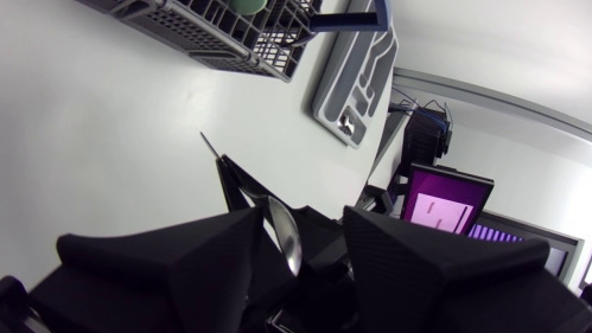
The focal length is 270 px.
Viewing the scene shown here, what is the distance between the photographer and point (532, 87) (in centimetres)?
85.6

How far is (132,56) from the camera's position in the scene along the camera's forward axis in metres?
0.22

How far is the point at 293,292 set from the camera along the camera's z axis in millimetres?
161

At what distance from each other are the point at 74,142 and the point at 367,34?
0.61 meters

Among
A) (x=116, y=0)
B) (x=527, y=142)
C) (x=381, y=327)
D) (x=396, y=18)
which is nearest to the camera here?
(x=381, y=327)

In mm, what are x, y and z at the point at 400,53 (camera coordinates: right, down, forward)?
(524, -558, 1190)

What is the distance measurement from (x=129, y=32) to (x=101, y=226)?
214 mm

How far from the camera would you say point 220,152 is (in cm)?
37.0

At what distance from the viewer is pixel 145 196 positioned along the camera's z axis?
0.29m

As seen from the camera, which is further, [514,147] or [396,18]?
[514,147]

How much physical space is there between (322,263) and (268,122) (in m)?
0.31

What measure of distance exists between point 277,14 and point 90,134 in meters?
0.22

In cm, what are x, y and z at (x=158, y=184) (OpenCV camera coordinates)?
(-16.9, 2.4, 30.0)

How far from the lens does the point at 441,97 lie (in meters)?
1.41

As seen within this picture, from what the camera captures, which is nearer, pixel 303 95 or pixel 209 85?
pixel 209 85

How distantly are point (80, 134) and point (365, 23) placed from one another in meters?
0.30

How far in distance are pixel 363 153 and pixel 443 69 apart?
726mm

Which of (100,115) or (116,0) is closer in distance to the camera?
(116,0)

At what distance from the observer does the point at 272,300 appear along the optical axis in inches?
5.96

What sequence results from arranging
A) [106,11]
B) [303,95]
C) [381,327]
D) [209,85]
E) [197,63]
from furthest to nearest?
[303,95] > [209,85] > [197,63] > [106,11] > [381,327]

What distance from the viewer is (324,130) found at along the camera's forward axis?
1.992ft

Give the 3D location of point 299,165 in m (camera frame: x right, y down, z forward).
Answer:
(0.007, -0.002, 0.561)

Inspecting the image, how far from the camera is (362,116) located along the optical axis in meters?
0.67
